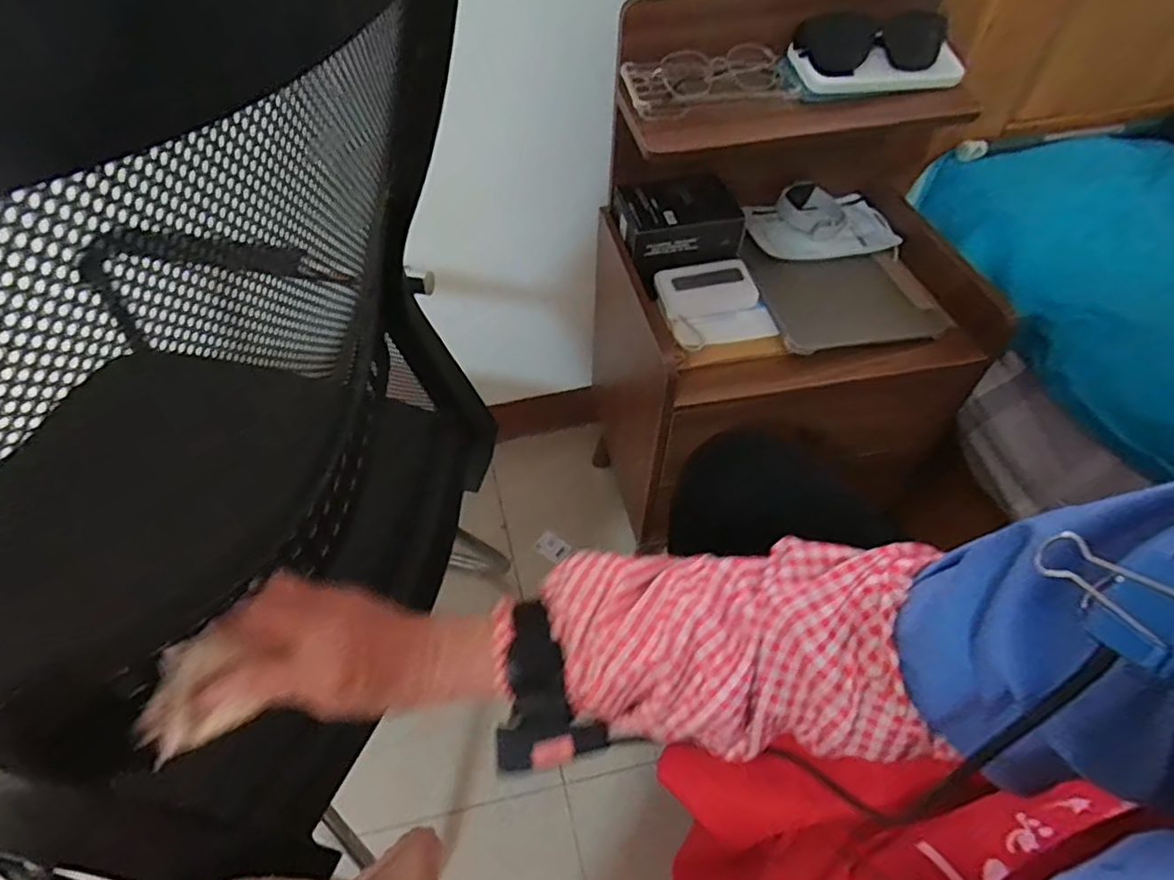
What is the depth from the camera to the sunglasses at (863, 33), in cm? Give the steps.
Edge pixels: (792, 48), (946, 36)
True size across the view: about 15.6 cm
Size in the image = sqrt((946 - 792)^2 + (48 - 36)^2) = 154 px
Focal length: about 630 px
Depth = focal length * true size / size in the image = 630 * 15.6 / 154 = 63.8 cm
